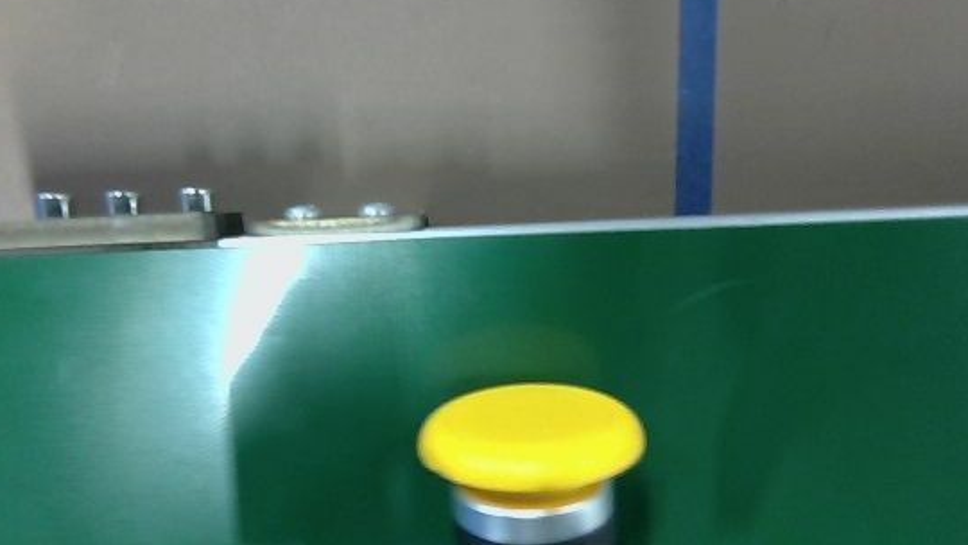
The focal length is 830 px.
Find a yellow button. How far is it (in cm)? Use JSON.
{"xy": [524, 438], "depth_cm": 15.0}
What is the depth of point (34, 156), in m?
0.227
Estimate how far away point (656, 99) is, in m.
0.224
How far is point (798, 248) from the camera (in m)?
0.161
